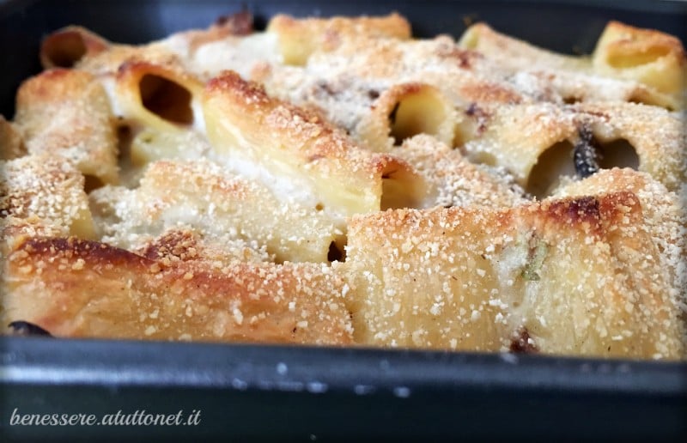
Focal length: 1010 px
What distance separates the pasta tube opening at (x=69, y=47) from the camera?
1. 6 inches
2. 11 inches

2

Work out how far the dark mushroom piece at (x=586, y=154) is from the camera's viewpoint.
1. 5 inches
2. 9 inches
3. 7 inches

2

